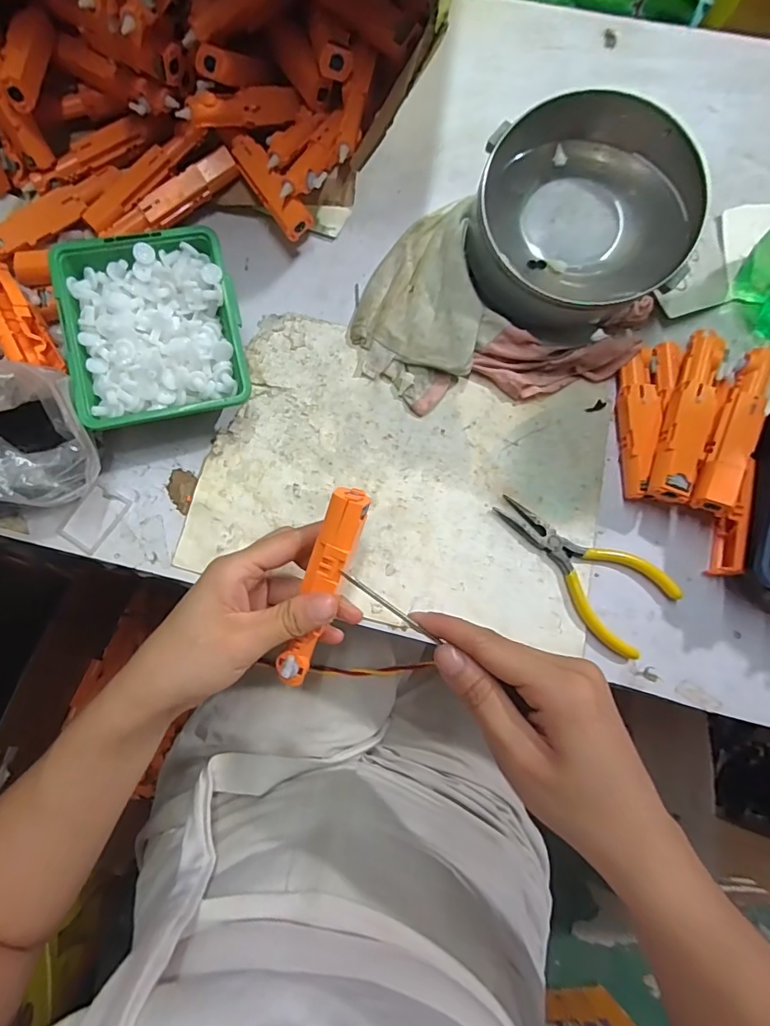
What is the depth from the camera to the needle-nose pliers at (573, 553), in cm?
33.6
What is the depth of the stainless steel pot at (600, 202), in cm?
35.6
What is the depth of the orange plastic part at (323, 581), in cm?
27.3
